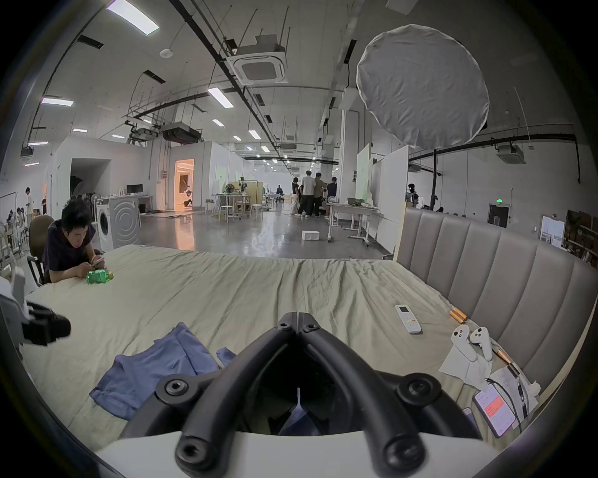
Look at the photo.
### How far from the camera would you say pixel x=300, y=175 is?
283.9 inches.

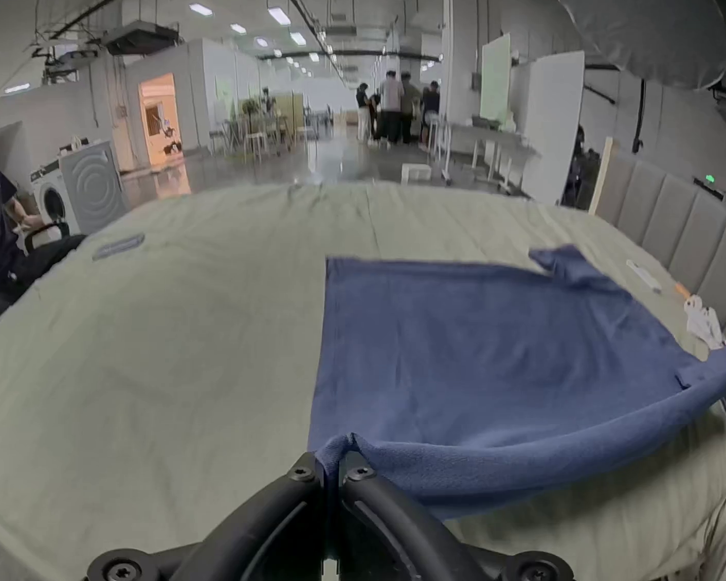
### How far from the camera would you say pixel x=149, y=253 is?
21.4 inches.

